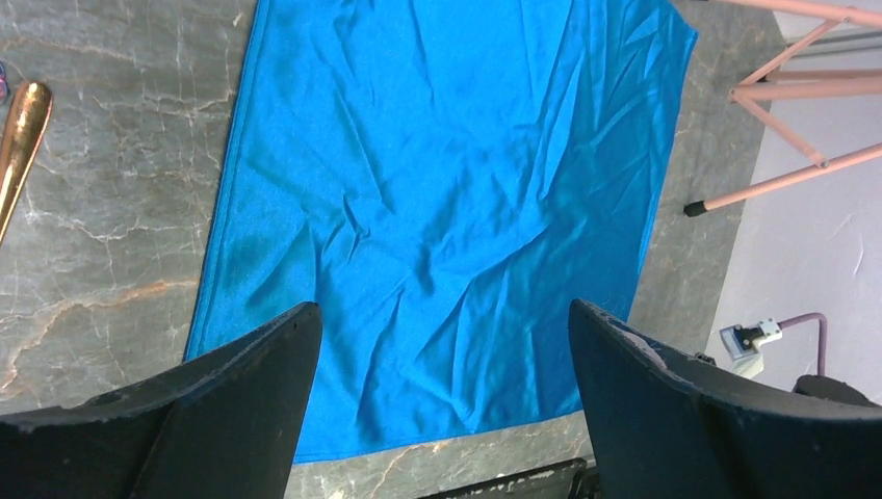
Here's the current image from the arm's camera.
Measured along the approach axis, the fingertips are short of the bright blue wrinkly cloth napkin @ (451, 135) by 19.3 cm.
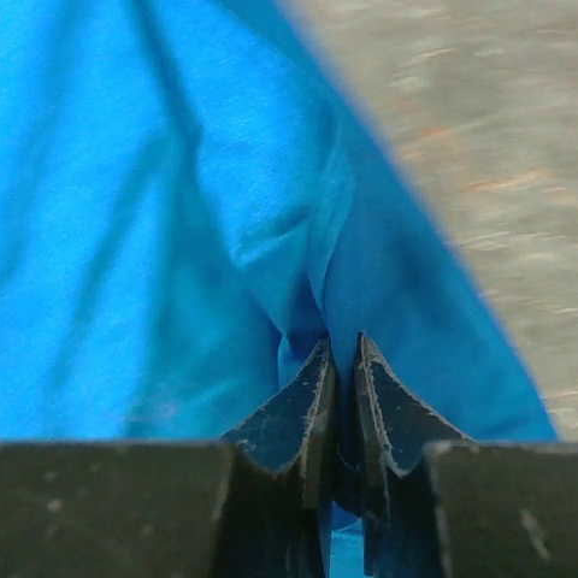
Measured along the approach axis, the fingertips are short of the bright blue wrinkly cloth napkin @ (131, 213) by 3.3 cm.
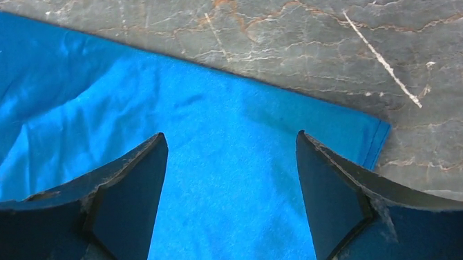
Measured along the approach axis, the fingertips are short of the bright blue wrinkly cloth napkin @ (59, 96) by 9.4 cm.
